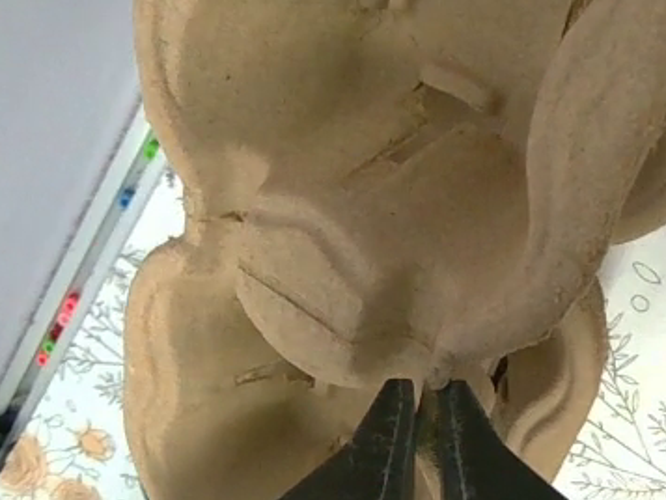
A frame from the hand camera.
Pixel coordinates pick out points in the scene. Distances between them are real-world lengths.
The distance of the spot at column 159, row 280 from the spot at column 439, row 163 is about fifty millimetres.
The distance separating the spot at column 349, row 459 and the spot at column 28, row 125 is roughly two hundred seventy-five millimetres.
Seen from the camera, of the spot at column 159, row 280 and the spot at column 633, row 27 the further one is the spot at column 159, row 280.
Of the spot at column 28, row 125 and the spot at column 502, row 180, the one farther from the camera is the spot at column 28, row 125.
